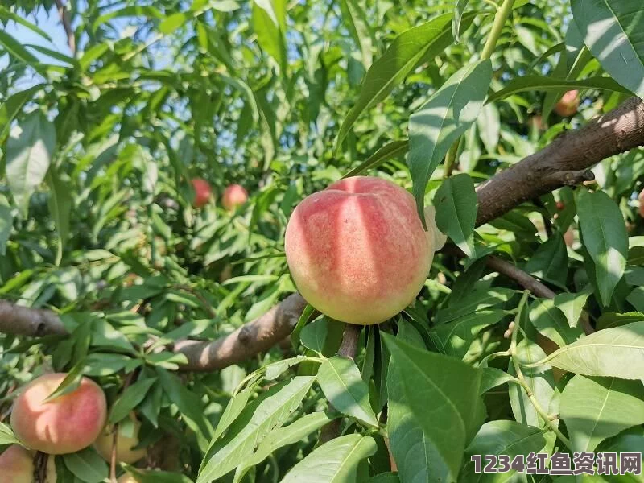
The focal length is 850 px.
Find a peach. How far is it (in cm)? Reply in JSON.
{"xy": [359, 250], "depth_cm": 42.8}
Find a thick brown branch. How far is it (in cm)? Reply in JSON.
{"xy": [244, 339], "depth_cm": 55.0}
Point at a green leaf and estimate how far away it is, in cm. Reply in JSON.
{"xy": [445, 122], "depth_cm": 38.6}
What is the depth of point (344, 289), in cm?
42.7
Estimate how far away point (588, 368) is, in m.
0.366
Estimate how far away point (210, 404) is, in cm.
67.1
